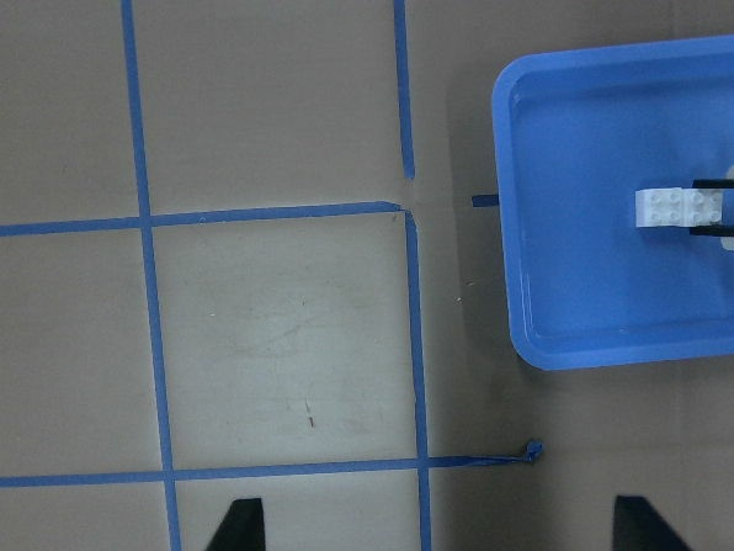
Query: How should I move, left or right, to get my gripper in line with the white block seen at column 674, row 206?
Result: Confirmed: right.
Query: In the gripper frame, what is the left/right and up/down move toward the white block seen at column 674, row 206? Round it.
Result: You'd move 23cm right and 10cm up.
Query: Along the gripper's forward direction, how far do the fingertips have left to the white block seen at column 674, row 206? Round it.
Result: The white block seen at column 674, row 206: 34cm.
